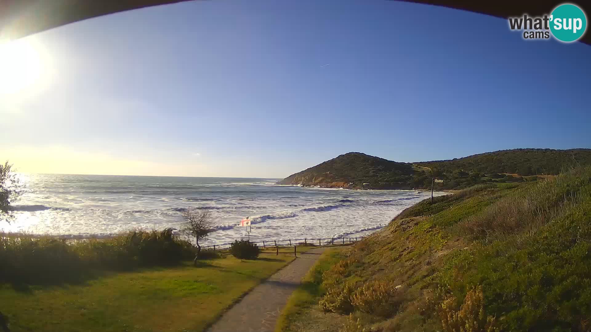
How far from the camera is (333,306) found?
1112 cm

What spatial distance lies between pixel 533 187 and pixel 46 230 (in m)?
49.7

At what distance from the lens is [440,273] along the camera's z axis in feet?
26.8

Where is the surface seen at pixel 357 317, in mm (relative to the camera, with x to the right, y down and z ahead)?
(1642, 4032, 8852)

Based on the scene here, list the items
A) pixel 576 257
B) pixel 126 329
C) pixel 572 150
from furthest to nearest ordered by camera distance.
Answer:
pixel 572 150 → pixel 126 329 → pixel 576 257

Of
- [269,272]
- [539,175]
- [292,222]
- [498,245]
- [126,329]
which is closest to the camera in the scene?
[498,245]

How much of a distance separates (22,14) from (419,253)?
12.8 m

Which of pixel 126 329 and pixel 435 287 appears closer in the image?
pixel 435 287

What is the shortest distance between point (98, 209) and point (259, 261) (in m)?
48.4

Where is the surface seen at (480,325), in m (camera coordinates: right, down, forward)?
(3.04, 2.63, 5.49)

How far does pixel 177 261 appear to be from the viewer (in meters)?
22.2

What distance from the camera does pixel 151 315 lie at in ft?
36.3

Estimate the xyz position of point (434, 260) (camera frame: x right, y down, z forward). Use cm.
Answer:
(426, 289, 1019)

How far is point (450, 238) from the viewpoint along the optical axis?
473 inches

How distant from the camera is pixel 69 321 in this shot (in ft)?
31.4

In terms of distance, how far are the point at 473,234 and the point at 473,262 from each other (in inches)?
129

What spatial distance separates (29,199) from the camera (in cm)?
7775

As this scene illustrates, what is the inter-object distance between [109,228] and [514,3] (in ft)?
154

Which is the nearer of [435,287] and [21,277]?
[435,287]

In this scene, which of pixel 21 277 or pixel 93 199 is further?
pixel 93 199

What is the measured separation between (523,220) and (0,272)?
1809cm

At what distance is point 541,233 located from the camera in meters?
7.18

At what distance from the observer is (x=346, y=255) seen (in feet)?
72.3
